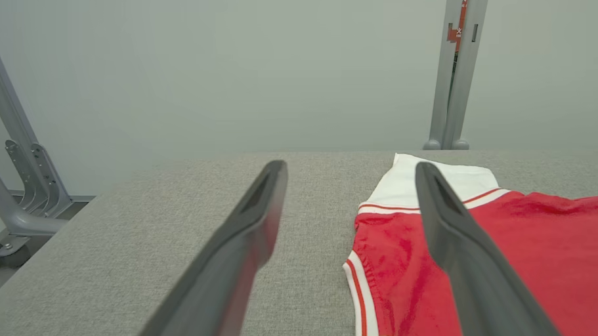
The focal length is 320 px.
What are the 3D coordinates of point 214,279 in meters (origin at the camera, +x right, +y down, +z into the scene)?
(-0.017, 0.023, 0.070)

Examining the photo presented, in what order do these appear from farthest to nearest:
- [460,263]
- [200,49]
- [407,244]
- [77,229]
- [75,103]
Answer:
1. [75,103]
2. [200,49]
3. [77,229]
4. [407,244]
5. [460,263]

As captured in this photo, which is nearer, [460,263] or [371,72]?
[460,263]

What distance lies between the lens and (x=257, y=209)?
0.281ft

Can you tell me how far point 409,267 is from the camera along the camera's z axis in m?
0.240

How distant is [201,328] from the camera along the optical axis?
63 mm

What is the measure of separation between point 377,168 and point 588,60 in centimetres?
58.2

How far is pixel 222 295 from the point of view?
2.71 inches

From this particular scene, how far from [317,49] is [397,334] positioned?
57.7cm

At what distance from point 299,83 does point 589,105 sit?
2.150ft

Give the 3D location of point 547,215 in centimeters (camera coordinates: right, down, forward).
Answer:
(24.1, 4.7, 28.3)

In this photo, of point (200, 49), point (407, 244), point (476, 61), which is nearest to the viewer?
point (407, 244)

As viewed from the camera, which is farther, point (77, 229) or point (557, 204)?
point (77, 229)

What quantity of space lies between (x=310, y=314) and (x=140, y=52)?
686mm

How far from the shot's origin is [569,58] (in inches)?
23.05

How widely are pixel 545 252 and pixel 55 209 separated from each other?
110.2 centimetres

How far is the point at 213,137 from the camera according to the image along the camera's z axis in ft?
2.632

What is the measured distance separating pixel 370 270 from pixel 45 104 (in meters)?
0.895

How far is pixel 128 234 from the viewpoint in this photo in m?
0.345

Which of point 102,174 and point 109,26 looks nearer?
point 109,26

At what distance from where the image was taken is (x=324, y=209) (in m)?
0.333

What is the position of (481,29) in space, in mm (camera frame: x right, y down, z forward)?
(364, -279, 588)

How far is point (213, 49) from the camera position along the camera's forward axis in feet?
2.264
